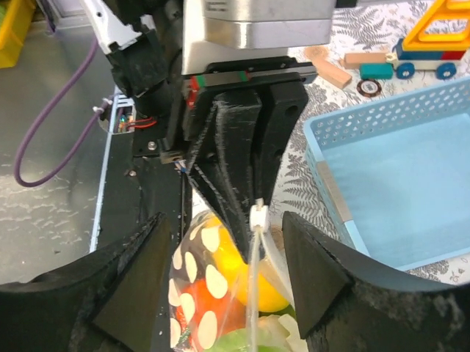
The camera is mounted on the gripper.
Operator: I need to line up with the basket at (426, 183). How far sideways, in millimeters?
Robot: Right by 282 millimeters.
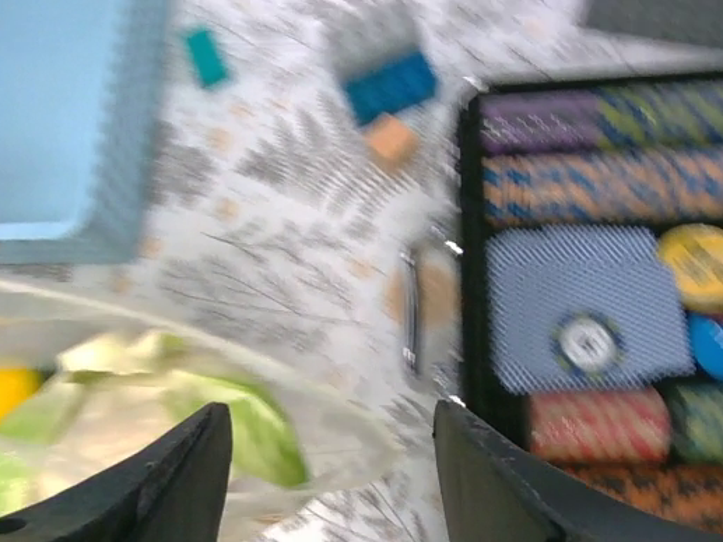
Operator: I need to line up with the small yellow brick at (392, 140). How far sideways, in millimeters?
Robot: Right by 39 millimeters.
